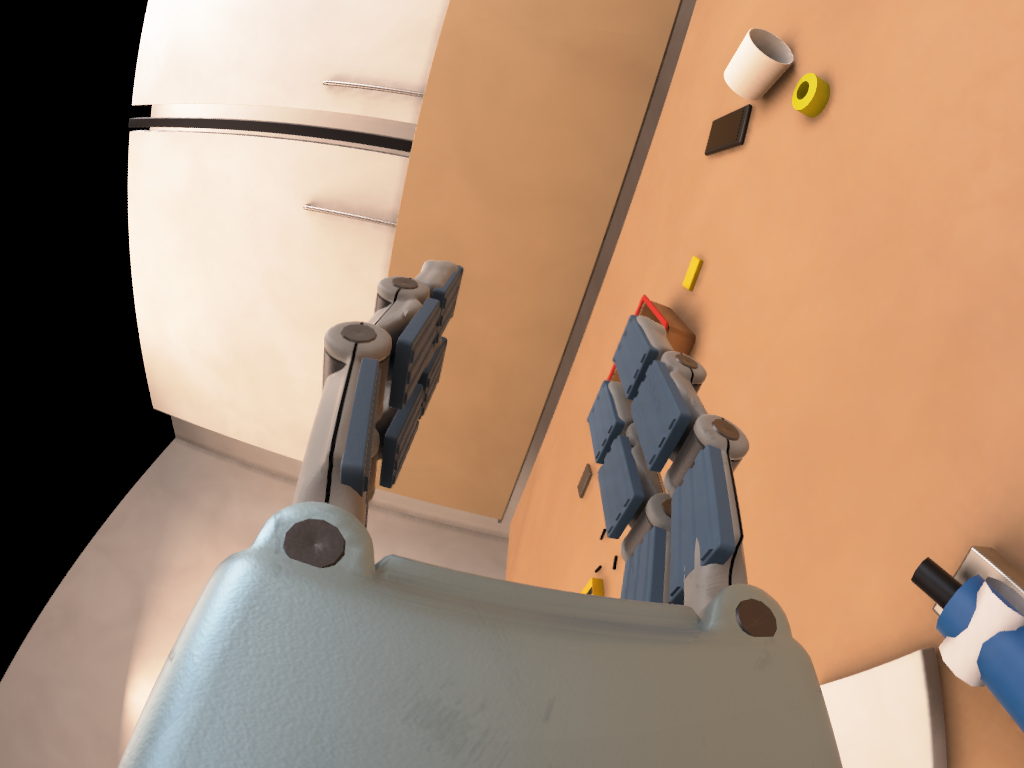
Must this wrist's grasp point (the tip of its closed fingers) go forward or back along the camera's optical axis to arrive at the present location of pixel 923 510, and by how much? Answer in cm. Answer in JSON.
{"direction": "forward", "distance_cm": 3.2}

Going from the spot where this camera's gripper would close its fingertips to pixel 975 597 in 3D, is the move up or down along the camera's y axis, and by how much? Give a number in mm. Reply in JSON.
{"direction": "down", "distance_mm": 87}

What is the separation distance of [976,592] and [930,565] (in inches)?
1.18

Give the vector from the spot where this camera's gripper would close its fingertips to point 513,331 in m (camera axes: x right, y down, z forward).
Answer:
(-0.001, -0.162, 1.276)

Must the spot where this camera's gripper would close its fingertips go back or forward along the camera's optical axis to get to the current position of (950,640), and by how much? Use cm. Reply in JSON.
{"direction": "back", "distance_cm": 5.0}

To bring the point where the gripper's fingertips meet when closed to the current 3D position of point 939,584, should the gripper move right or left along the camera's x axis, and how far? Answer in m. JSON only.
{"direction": "right", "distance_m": 0.176}

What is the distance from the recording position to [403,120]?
3.766 ft

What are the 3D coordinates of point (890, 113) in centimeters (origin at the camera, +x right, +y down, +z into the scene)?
(31.1, -22.3, 23.3)

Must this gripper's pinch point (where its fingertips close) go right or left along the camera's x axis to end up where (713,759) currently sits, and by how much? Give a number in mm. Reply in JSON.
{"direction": "right", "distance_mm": 16}

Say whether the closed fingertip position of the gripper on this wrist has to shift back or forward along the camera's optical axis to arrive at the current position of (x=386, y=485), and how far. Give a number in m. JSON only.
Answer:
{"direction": "back", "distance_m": 0.028}

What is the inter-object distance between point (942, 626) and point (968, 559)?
0.043 meters

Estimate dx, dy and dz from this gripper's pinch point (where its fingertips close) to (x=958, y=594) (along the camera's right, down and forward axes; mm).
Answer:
(172, 87, -45)

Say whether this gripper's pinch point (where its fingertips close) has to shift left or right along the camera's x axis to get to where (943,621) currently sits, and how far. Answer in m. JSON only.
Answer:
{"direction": "right", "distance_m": 0.169}

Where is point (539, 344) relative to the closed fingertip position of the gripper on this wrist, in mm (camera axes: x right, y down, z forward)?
(82, -122, 1294)

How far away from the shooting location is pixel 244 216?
130.6 centimetres

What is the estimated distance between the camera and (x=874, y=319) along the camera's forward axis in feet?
0.839

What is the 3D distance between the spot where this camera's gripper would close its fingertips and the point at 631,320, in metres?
0.041

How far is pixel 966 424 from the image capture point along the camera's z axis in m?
0.163

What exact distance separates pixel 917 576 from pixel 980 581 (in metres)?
0.033

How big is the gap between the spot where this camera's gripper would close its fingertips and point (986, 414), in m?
0.252
